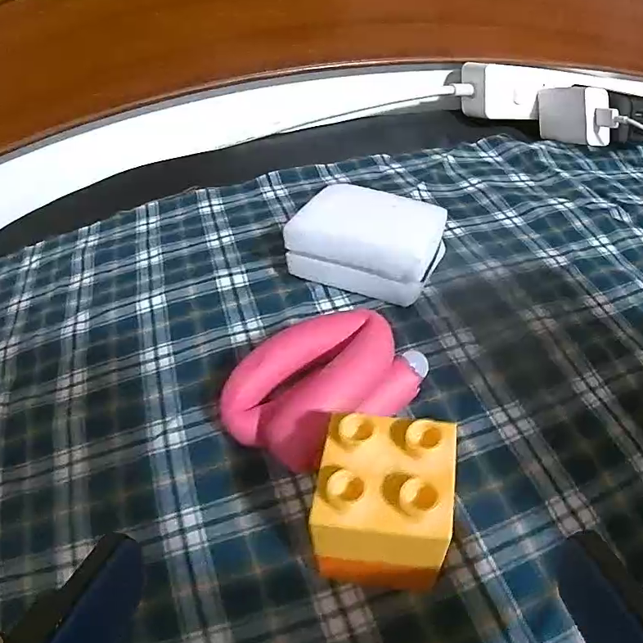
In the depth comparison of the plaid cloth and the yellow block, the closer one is the yellow block.
